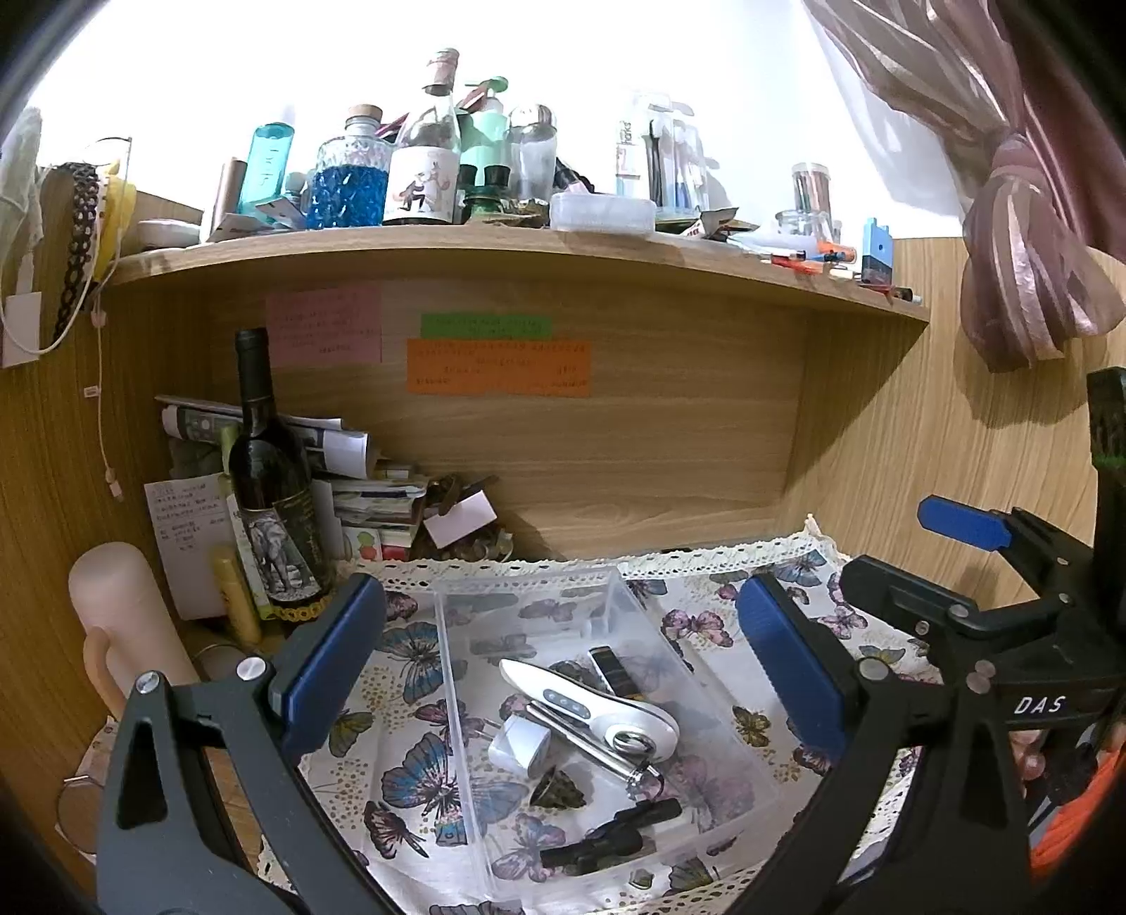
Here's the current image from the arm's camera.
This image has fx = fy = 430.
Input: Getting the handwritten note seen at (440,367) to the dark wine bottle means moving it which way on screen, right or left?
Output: Left
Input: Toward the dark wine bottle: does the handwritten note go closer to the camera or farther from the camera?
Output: Closer
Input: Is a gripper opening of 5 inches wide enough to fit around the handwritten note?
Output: Yes
